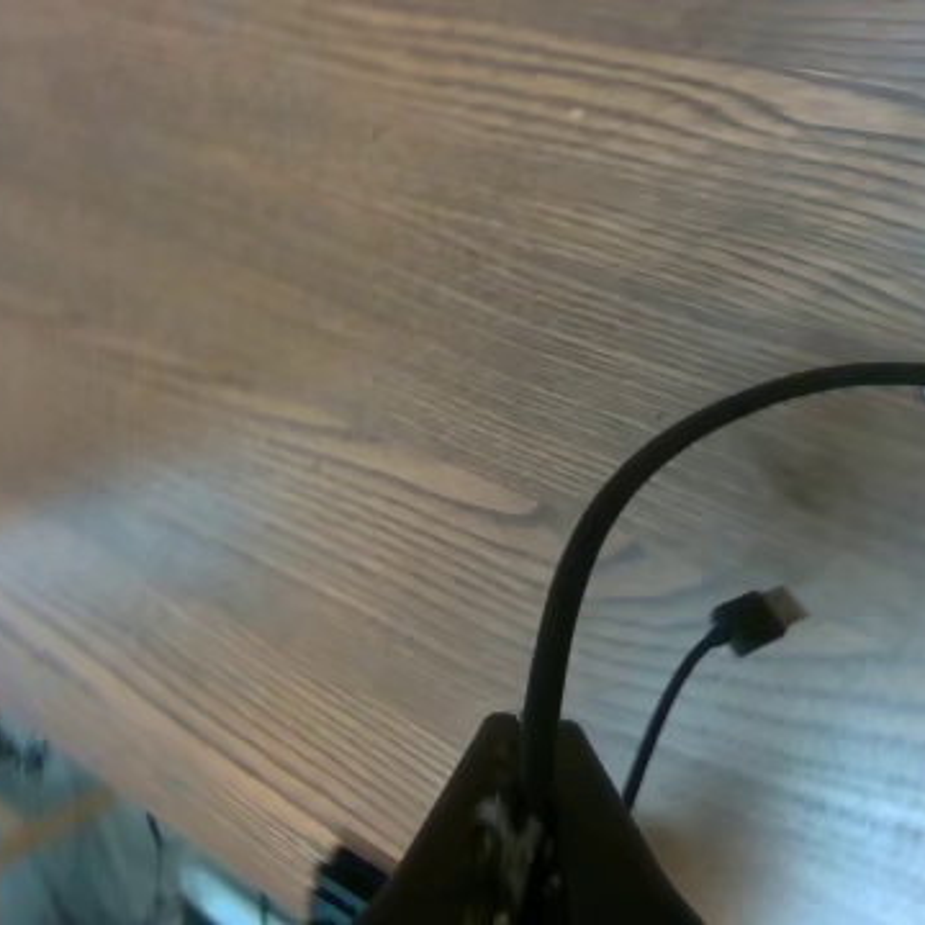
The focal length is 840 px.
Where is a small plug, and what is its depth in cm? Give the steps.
Location: (756, 615)
Edges: (725, 634), (794, 599)
Apparent size = √((794 − 725)² + (634 − 599)²) = 77 px
Actual size ≈ 2.7 cm
Depth = focal length × actual size ÷ apparent size = 840 × 2.7 ÷ 77 = 29.5 cm
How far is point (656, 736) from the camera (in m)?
0.316
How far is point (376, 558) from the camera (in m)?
0.360
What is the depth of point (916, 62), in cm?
24.0
